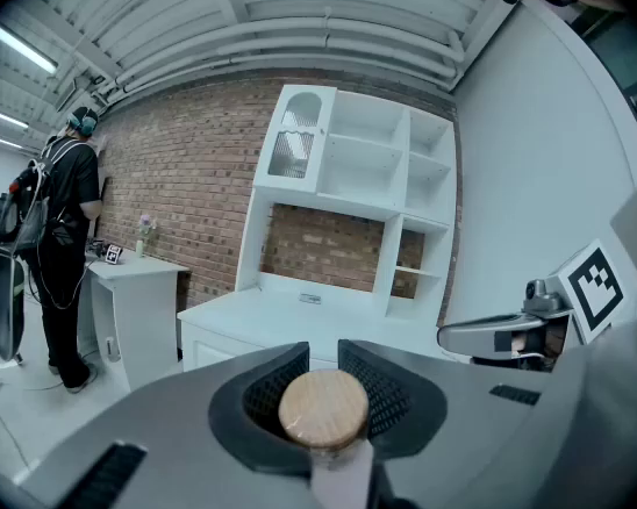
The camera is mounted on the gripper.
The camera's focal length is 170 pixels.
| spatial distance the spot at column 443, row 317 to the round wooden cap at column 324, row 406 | 53.8 inches. |
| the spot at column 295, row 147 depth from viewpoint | 29.8 inches. |
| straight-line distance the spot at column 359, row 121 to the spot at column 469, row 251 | 43.1 inches. |
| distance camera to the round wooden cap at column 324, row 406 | 2.4 inches. |
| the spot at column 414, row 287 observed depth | 39.9 inches. |
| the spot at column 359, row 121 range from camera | 37.5 inches. |
